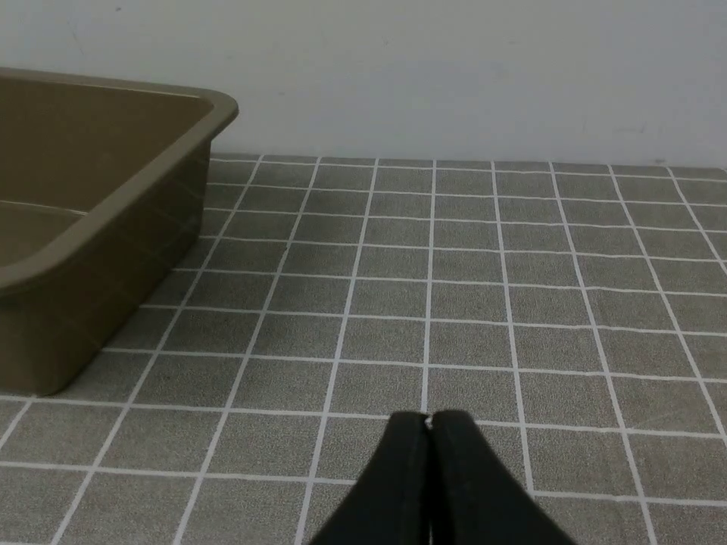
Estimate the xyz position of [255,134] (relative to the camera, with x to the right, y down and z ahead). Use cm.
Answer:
(-9.0, -11.6, 58.7)

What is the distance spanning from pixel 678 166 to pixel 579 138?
9.1 cm

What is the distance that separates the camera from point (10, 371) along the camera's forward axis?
0.336 metres

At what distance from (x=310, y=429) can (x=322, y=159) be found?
305mm

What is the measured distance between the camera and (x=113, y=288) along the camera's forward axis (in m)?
0.369

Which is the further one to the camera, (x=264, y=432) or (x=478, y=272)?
(x=478, y=272)

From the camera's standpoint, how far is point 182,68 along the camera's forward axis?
1.827ft

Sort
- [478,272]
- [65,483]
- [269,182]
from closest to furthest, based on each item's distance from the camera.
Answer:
[65,483] → [478,272] → [269,182]

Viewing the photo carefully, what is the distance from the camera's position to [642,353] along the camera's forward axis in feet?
1.233

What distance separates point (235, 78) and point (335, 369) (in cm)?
29.4

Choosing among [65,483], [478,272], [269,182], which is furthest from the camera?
[269,182]

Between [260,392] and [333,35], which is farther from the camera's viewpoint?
[333,35]

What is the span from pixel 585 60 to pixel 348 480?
38.7 cm

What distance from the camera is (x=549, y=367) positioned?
0.366 m

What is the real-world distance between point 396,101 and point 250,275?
0.685ft

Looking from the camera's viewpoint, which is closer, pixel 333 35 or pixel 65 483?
pixel 65 483

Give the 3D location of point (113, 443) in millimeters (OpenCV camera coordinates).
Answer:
(-116, 80, 328)

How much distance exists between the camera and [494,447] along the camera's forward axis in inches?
12.60

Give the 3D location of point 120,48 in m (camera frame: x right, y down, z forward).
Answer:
(-0.187, -0.174, 0.551)

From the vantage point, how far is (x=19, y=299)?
29.9cm

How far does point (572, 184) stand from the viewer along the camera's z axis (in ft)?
1.799

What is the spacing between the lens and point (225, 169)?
0.566m

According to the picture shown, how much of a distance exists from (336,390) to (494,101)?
0.308 meters
